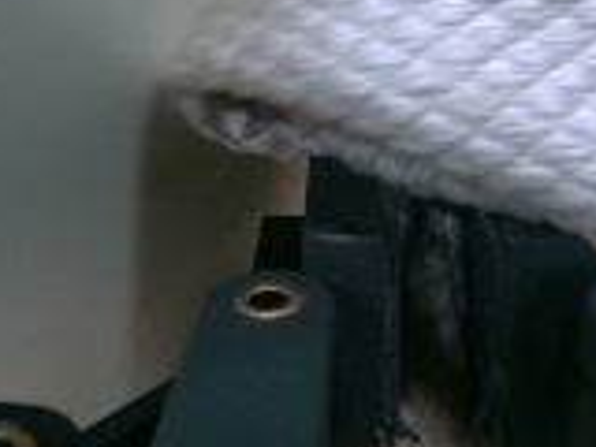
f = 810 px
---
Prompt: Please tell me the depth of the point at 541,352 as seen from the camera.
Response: 0.080 meters

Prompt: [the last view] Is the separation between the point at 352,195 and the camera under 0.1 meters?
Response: Yes

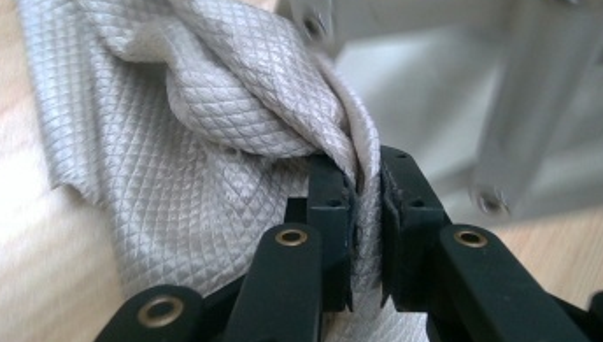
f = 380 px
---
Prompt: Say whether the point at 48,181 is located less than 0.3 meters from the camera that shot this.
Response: Yes

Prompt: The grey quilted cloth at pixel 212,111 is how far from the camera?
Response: 0.094 meters

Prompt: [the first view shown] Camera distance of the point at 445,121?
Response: 0.084 meters

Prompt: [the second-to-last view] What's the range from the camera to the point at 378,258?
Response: 0.080 meters

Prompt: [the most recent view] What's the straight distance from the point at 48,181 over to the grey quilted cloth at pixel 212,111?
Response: 0.057 meters

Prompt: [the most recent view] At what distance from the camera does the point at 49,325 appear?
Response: 0.104 meters

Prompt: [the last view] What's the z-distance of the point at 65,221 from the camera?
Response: 0.112 meters

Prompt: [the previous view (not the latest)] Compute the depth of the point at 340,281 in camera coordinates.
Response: 0.081 meters

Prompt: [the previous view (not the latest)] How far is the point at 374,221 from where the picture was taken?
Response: 0.082 meters

